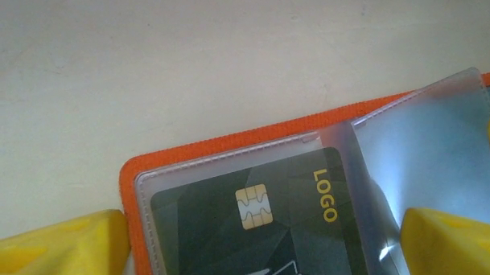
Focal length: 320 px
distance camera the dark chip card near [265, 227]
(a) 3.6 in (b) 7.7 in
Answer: (a) 3.6 in
